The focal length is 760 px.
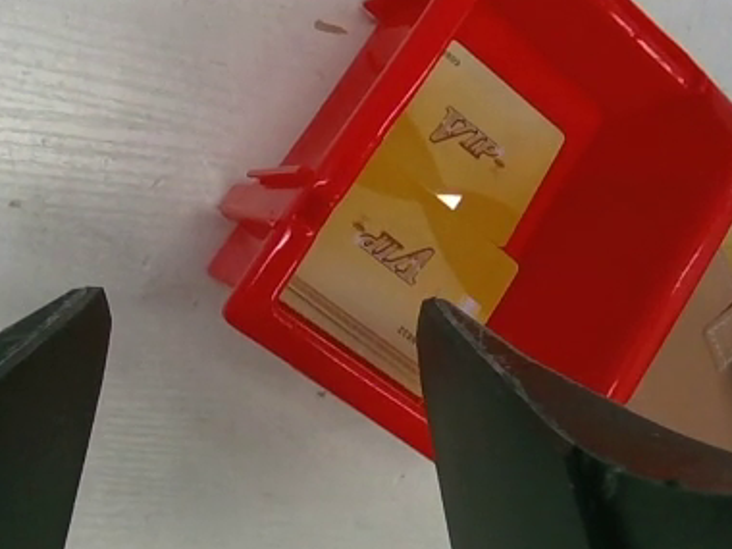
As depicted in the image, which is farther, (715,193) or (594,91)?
(594,91)

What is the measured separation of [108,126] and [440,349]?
155 mm

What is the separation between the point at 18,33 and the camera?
22.3 cm

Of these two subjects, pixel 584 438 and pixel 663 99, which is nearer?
pixel 584 438

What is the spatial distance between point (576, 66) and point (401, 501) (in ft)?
0.584

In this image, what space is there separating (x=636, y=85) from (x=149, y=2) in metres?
0.177

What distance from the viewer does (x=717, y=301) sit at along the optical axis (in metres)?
0.323

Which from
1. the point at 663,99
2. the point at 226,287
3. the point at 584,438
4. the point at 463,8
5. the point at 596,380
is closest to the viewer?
the point at 584,438

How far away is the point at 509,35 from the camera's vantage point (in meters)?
0.287

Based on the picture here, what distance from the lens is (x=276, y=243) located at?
187 mm

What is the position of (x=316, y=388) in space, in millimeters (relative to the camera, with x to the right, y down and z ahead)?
(-18, 41, 279)

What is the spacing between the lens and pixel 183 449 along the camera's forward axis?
260 millimetres

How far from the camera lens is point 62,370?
0.119 metres

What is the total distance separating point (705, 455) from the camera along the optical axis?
0.266 ft

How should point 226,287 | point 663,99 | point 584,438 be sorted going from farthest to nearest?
point 663,99 → point 226,287 → point 584,438

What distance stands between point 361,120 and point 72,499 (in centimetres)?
11.3

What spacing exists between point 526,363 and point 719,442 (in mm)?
258

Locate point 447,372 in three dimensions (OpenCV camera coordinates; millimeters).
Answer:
(13, 16, 127)

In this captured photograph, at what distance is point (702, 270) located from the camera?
24.2 centimetres

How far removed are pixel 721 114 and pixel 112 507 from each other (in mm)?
243

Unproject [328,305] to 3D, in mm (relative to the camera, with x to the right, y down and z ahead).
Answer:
(-14, 11, 267)

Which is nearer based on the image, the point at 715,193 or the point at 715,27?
the point at 715,193

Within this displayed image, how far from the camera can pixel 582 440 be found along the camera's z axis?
0.276 ft
